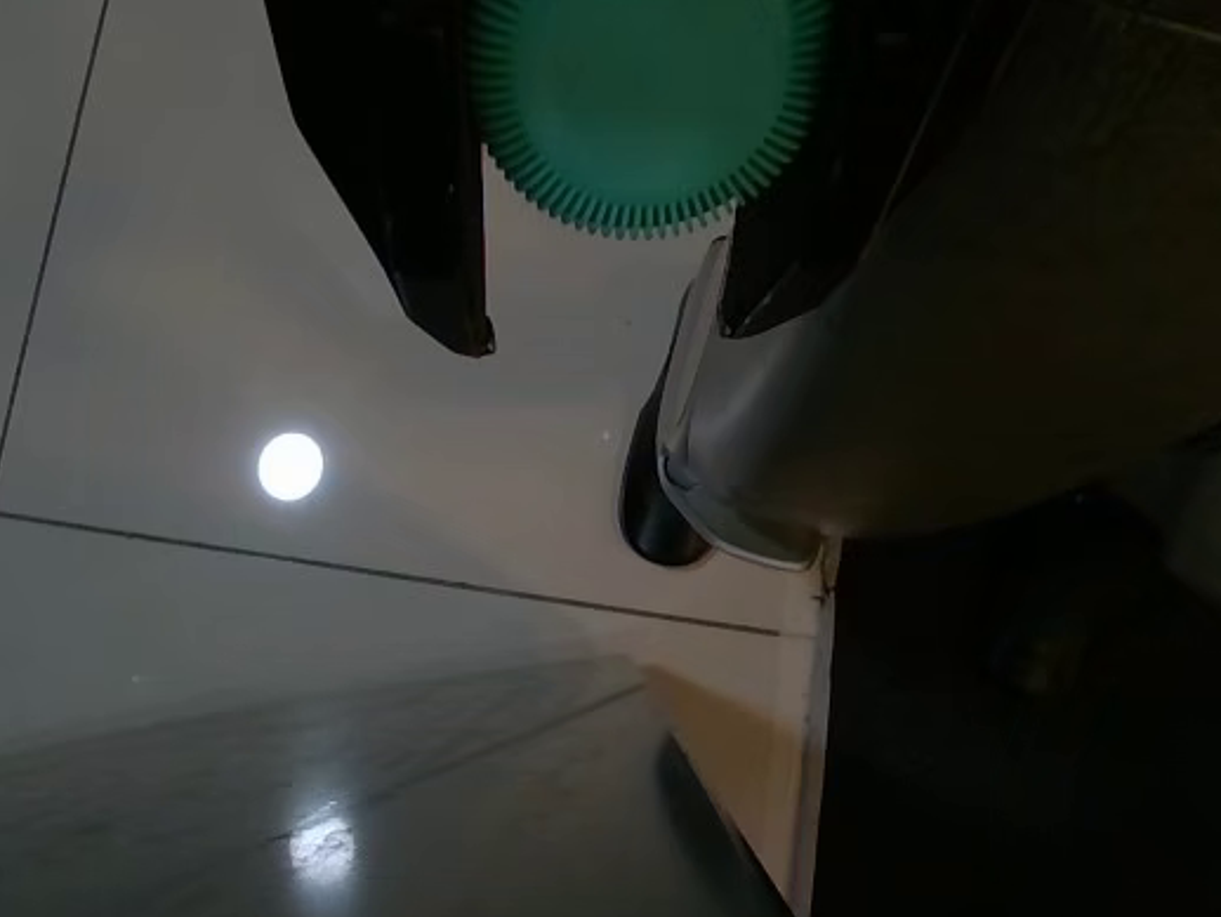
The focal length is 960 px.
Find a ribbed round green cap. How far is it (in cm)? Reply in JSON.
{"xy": [647, 22], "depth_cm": 7.7}
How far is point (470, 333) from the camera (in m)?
0.098
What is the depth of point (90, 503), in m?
0.578
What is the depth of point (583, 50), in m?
0.078
